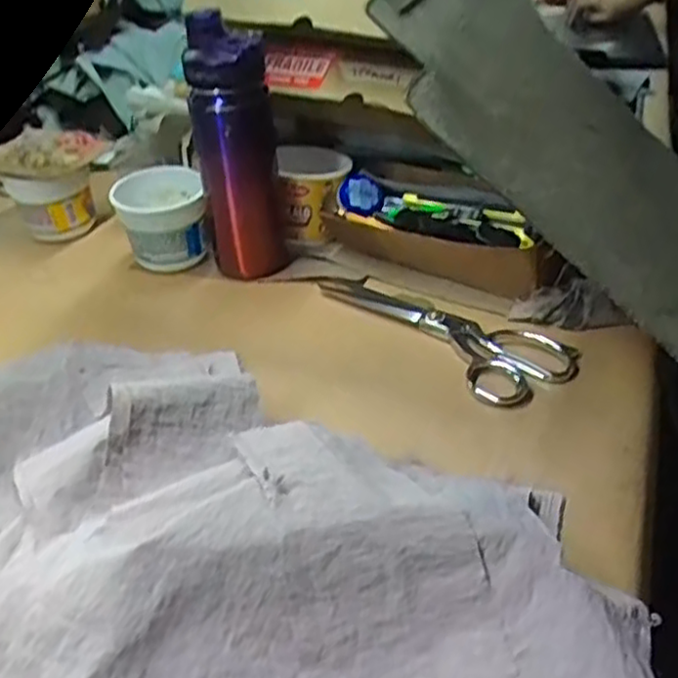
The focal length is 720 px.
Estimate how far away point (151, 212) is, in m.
0.692
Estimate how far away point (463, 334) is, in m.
0.607
